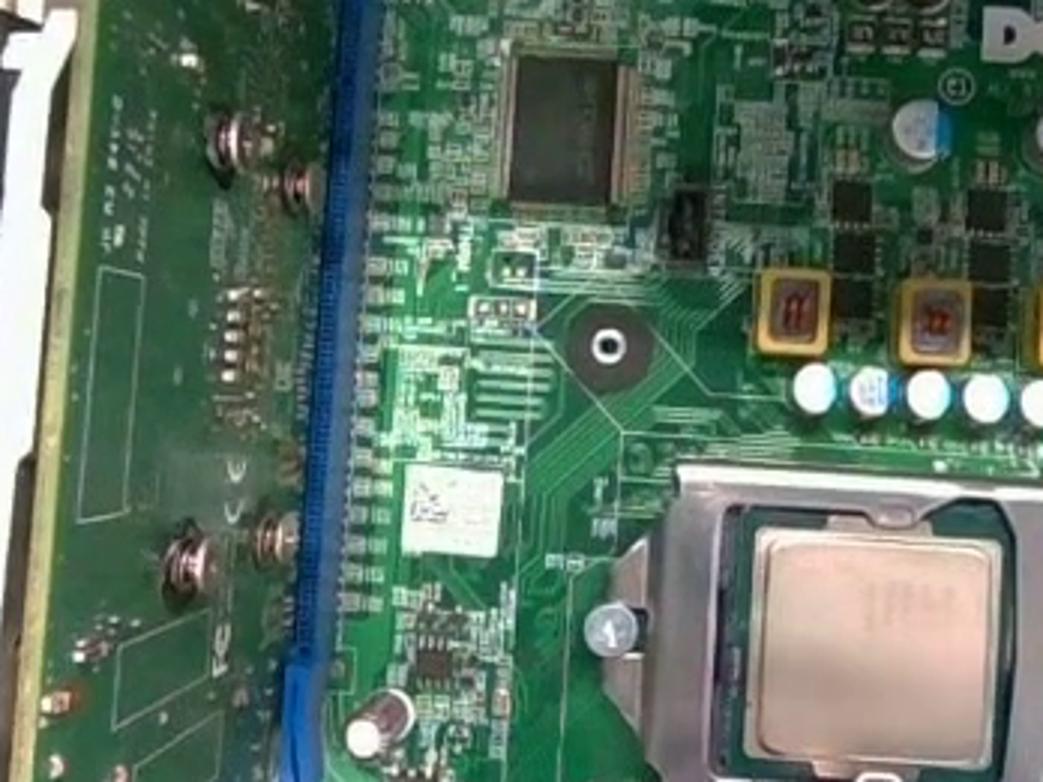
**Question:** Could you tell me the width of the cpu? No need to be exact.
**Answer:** Probably around 3 cm.

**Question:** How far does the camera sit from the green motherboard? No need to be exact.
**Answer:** Looks like 16 cm.

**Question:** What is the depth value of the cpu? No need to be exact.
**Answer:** Roughly 16 cm from the viewpoint.

